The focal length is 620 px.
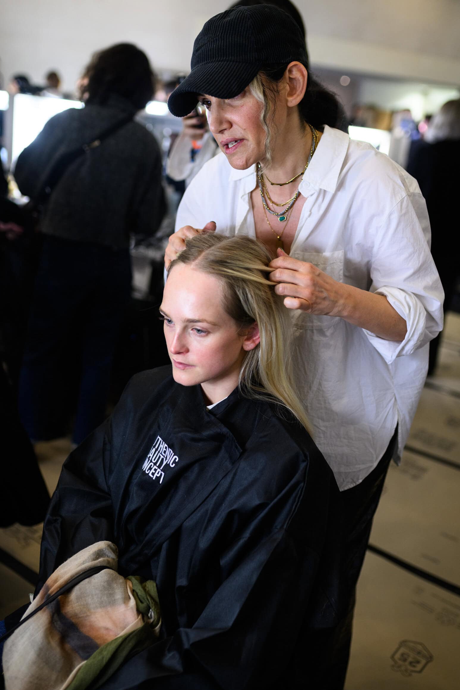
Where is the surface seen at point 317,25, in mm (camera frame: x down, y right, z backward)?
(-3981, 1085, -7725)

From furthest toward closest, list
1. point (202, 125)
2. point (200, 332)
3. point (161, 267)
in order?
point (161, 267)
point (202, 125)
point (200, 332)

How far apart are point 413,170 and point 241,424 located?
2811mm

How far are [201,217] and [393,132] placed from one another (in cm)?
593

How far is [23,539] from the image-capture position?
205 cm

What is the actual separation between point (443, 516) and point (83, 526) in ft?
5.96

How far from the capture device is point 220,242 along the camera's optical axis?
112 cm

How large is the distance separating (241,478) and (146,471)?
7.8 inches

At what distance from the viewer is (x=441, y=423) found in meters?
3.41

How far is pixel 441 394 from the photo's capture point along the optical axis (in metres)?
3.80

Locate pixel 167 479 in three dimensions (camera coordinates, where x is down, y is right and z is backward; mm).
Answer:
(240, -111, -1100)

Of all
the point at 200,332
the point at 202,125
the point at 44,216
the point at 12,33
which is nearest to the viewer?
the point at 200,332

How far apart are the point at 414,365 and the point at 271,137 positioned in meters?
0.52

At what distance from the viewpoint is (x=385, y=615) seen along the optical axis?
192 cm

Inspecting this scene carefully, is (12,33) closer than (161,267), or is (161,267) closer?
(161,267)

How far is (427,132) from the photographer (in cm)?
365

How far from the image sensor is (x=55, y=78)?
591 centimetres

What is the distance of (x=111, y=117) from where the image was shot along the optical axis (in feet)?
7.22

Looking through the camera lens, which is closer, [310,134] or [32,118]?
[310,134]

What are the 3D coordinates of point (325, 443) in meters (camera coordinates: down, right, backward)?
(0.20, 0.19, -1.22)

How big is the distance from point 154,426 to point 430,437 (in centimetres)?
239

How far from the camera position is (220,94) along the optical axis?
3.16 ft
